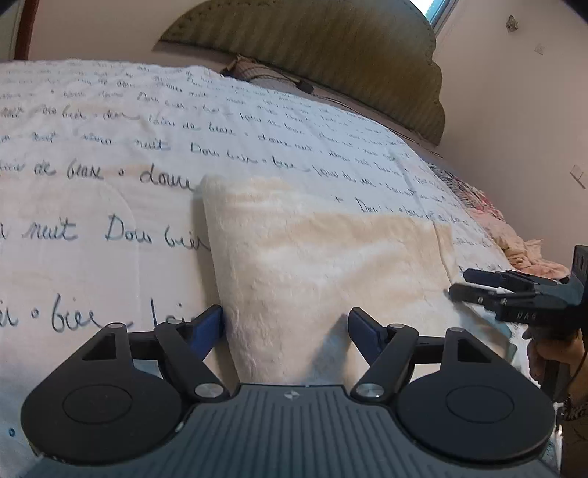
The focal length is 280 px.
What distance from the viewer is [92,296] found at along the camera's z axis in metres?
0.123

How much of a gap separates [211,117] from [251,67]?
88.9cm

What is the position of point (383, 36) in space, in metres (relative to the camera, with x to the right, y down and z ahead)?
(0.543, -1.247, 1.222)

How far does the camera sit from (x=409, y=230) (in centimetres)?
26.4

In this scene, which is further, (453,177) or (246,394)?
(453,177)

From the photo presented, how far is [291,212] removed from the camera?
0.195m

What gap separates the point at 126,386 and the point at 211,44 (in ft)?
4.658

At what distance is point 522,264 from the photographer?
694 mm

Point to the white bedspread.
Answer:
(110, 146)

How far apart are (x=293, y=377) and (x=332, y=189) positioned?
0.849 feet

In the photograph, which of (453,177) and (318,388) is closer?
(318,388)

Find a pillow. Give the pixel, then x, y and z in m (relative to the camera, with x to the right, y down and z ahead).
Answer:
(257, 70), at (-0.145, -0.742, 0.981)

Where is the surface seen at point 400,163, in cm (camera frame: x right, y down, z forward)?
(25.8, -20.1, 60.1)

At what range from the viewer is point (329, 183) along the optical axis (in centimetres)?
34.5

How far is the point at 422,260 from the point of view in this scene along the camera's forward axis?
0.842 feet

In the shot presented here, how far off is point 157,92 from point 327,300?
15.45 inches

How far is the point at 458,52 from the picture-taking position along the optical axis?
1404mm

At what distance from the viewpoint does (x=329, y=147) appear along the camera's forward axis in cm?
44.5

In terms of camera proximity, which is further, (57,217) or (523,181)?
(523,181)

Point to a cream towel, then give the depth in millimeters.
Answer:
[312, 257], 180 millimeters
